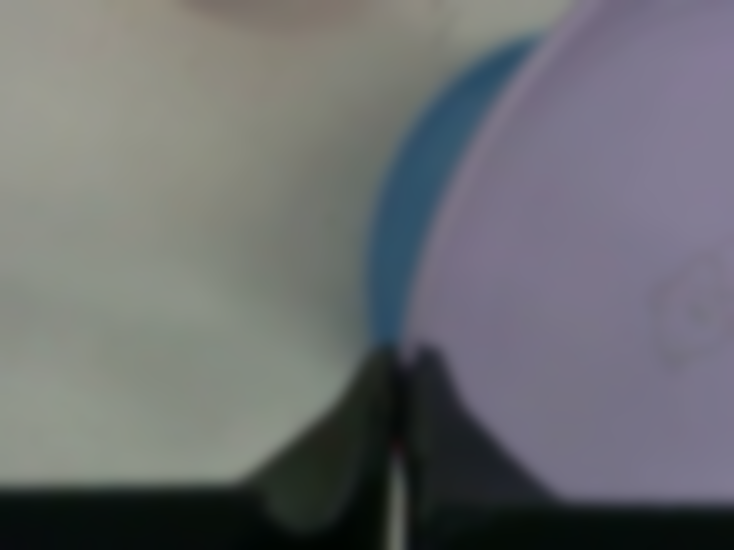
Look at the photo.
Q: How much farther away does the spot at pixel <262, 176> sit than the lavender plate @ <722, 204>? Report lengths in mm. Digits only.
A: 109
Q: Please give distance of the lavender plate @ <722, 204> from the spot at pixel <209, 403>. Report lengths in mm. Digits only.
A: 196
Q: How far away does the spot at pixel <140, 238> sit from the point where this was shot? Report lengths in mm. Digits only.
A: 270
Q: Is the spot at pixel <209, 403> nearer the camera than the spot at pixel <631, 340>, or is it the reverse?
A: spot at pixel <631, 340>
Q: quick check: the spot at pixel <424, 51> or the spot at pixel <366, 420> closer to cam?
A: spot at pixel <366, 420>
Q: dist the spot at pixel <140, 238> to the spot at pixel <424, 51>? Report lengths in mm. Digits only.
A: 132
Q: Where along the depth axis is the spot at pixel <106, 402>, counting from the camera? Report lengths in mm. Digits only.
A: 271
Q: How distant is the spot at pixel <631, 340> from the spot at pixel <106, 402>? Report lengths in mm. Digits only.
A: 192
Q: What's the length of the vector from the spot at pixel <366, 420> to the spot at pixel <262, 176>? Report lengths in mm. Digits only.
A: 187
